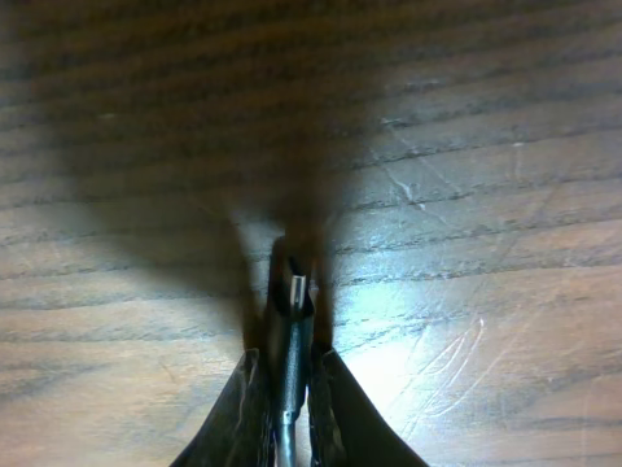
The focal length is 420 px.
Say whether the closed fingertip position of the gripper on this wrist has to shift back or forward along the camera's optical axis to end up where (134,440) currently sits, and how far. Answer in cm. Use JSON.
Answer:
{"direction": "forward", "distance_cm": 2.2}

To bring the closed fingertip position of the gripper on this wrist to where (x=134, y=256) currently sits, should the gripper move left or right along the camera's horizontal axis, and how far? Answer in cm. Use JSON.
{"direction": "left", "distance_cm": 2.4}

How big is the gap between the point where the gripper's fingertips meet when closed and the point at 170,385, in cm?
2.7

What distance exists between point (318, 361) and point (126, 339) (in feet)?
0.136

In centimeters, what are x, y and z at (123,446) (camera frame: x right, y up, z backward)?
(-5.5, -6.3, -11.9)

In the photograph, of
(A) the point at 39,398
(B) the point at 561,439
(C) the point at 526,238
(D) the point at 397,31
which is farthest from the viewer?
(B) the point at 561,439

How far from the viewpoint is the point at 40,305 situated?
0.262 ft

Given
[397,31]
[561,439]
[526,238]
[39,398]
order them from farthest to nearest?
1. [561,439]
2. [39,398]
3. [526,238]
4. [397,31]

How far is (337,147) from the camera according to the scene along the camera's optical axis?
6.3 cm

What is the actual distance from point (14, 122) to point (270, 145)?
0.037 meters

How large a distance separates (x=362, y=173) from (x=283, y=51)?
22mm

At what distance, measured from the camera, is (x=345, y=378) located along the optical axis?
74mm

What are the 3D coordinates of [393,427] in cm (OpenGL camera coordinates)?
(2.2, -5.3, -11.7)

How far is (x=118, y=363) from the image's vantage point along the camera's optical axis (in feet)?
0.306

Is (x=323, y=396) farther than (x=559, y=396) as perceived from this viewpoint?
No

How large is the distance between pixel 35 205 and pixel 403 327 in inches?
2.88

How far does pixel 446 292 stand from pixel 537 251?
0.057 ft

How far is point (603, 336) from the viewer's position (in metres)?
0.096

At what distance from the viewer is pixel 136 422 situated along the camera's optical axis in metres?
0.110

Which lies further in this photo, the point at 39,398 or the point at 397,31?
the point at 39,398

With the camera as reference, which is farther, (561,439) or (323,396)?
(561,439)

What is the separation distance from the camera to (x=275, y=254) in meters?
0.074

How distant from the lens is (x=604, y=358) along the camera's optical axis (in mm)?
101

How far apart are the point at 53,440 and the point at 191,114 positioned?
0.112 m

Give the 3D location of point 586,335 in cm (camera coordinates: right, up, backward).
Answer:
(5.9, -2.2, -9.5)

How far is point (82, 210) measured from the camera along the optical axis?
0.218ft

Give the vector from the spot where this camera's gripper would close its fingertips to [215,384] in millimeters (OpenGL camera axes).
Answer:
(-15, -2, -6)
